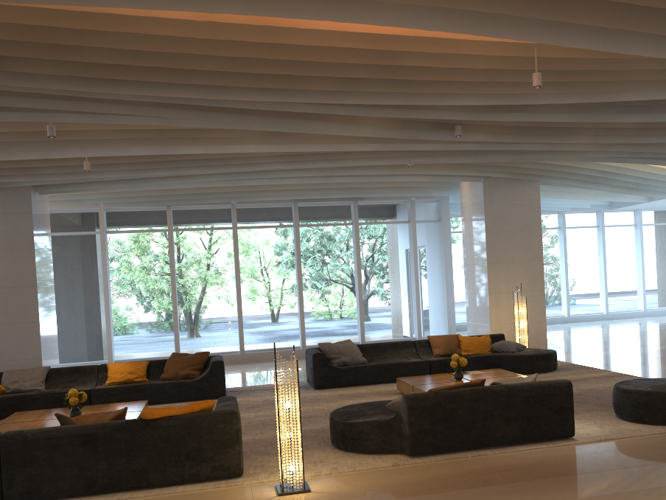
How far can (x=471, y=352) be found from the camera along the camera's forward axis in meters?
10.8

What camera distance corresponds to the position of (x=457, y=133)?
8.74 m

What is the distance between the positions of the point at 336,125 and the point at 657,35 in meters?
3.67

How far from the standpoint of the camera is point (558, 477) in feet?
16.3

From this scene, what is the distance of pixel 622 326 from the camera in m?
17.8

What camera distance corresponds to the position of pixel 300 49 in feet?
20.8

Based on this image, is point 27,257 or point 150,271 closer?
point 27,257

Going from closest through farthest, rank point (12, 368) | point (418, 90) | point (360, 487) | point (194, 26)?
point (360, 487) → point (194, 26) → point (418, 90) → point (12, 368)

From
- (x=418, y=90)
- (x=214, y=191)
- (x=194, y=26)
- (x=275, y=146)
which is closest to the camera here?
(x=194, y=26)

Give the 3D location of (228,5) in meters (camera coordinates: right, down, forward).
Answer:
(-0.71, -1.65, 4.61)

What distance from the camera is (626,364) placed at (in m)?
10.7

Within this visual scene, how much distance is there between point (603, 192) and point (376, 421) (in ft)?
45.3

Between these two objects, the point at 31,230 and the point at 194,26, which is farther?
the point at 31,230

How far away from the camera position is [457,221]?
19885 millimetres

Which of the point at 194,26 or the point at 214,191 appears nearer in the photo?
the point at 194,26

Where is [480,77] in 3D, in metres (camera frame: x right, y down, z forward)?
(1.55, -1.80, 6.94)

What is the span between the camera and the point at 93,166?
10.5 meters

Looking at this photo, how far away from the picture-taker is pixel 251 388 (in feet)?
34.6

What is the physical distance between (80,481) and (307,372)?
551 centimetres

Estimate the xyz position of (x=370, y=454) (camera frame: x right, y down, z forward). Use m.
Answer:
(0.35, 1.91, 5.99)

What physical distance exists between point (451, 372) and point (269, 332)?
220 inches

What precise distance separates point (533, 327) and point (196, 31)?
9.60 metres

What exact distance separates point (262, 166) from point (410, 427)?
584 cm
